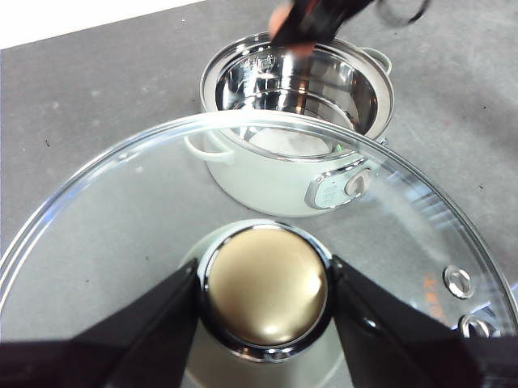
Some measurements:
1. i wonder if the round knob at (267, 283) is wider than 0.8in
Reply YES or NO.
YES.
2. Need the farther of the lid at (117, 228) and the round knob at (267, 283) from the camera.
The lid.
